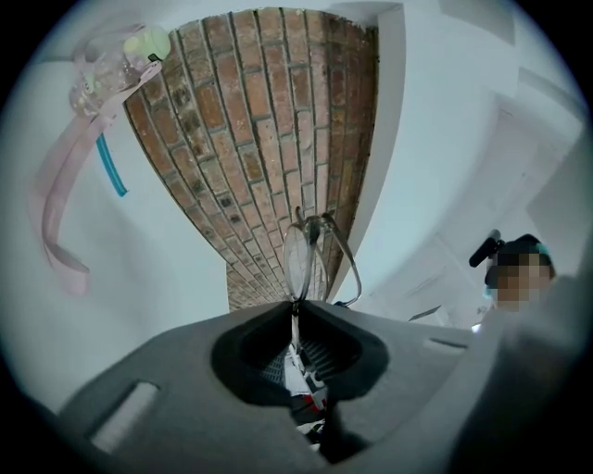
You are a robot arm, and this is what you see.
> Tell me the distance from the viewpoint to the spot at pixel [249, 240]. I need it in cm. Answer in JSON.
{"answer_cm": 59.9}
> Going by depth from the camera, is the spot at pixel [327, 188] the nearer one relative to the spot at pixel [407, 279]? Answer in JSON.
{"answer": true}
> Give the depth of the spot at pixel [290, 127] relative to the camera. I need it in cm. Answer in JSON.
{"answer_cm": 33.8}
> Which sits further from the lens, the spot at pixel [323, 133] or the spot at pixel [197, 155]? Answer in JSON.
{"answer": "spot at pixel [323, 133]"}
